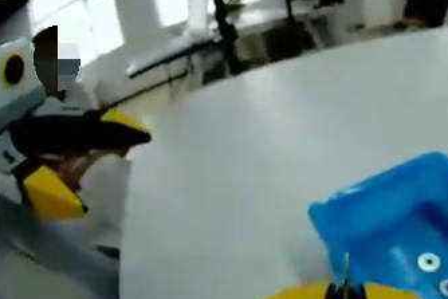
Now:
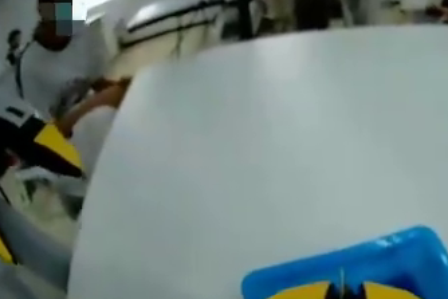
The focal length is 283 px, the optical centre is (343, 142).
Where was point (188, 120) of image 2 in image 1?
[204, 140]
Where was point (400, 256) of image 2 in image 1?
[418, 184]
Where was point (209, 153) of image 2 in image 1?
[233, 160]
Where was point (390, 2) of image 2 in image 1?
[356, 25]
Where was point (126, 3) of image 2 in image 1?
[104, 65]
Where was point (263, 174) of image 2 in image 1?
[286, 165]
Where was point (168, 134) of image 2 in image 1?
[189, 154]
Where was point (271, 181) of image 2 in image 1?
[295, 168]
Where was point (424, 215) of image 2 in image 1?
hidden
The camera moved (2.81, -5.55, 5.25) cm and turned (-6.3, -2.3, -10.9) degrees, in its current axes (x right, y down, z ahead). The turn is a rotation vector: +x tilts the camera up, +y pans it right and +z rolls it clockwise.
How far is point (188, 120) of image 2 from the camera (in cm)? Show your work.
Same point in image 1: (204, 140)
Lens distortion: too large to triangulate
Depth ≈ 36.1 cm
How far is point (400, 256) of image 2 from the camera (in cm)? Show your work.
Same point in image 1: (418, 184)
Lens distortion: too large to triangulate
Depth ≈ 18.0 cm
